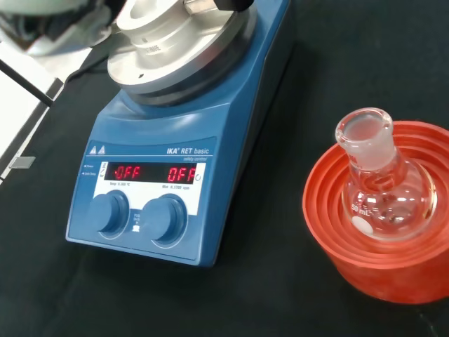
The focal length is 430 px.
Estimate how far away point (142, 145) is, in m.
0.362
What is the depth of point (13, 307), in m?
0.409
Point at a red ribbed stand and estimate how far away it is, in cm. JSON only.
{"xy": [403, 272], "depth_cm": 21.3}
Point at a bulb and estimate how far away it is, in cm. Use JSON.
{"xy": [389, 194], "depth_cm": 22.6}
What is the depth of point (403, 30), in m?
0.372
